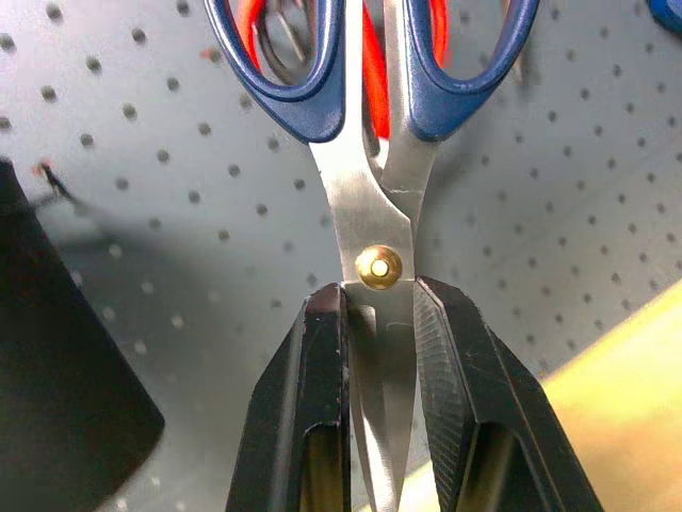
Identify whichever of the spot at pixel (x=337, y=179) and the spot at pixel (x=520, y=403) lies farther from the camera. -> The spot at pixel (x=337, y=179) is more distant.
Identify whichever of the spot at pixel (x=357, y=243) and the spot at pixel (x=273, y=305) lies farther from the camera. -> The spot at pixel (x=273, y=305) is more distant.
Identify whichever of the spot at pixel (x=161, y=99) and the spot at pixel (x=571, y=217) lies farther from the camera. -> The spot at pixel (x=571, y=217) is more distant.
